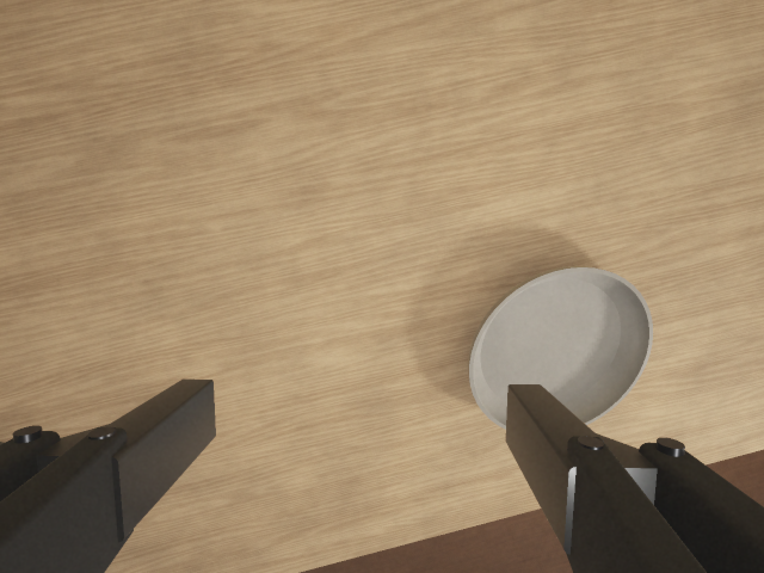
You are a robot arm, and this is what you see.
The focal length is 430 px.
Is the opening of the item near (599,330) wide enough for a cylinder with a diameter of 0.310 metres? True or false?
false
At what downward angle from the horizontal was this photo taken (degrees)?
67
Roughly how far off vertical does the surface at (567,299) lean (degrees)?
90
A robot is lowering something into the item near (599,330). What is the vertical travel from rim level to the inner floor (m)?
0.019
